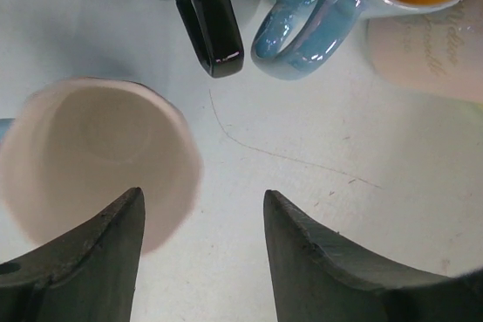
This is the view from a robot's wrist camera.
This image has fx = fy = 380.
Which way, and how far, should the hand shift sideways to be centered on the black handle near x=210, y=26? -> From here, 0.4 cm to the right.
